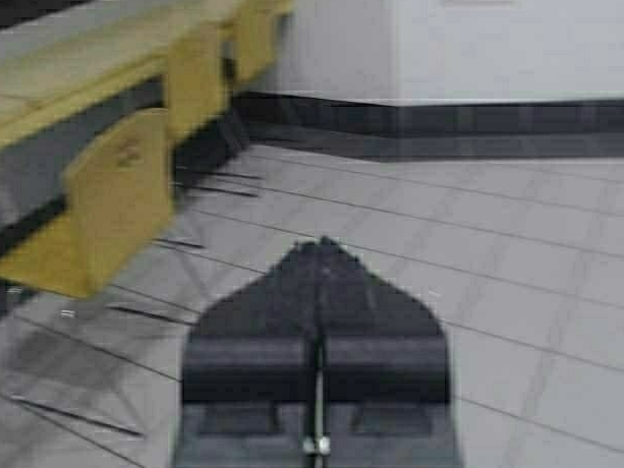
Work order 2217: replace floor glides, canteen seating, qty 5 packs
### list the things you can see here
Black gripper, yellow chairs, a long yellowish table, tiled floor, and a white wall with a dark base.

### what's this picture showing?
A closed black gripper points out over a light tiled floor, with a row of yellow chairs along a long table on the left and a white wall with a dark base at the back.

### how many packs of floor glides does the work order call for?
It calls for 5 packs.

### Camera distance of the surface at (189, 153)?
Approximately 3.12m.

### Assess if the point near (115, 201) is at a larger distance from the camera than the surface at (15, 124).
Nope.

